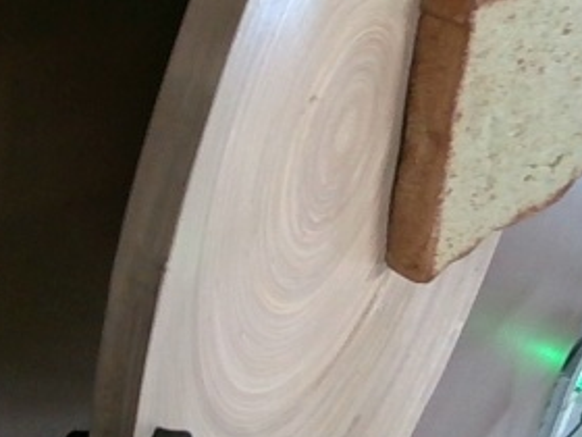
Estimate depth: the plate at 298,292. Give it in metres. Answer: 0.259 m.
How far into the scene is the bread at 524,90, counting from the camera (metres)? Answer: 0.286 m.
the depth at the spot at pixel 447,329 (metres)? Answer: 0.371 m.
Seen from the camera, which is farther off, the spot at pixel 477,400 or the spot at pixel 231,196? Answer: The spot at pixel 477,400.
Which is the closer of the two, the spot at pixel 472,177 or the spot at pixel 131,331? Answer: The spot at pixel 131,331.
Estimate how far from the lens the spot at pixel 142,125 is. Give it in metres. Answer: 0.200 m.
